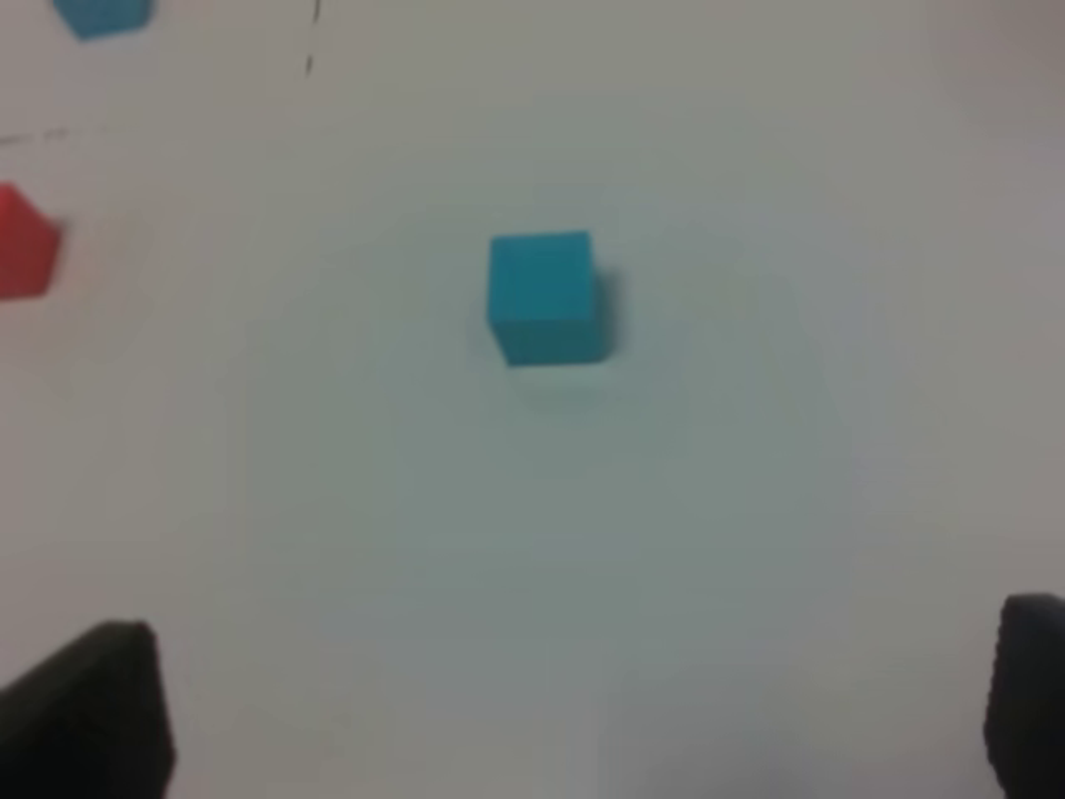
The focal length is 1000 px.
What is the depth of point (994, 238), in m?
0.405
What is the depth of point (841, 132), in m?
0.446
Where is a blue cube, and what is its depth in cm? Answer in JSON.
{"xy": [544, 315], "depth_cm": 37.7}
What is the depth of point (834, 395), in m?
0.382
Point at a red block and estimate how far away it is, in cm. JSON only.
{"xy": [27, 233], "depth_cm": 46.8}
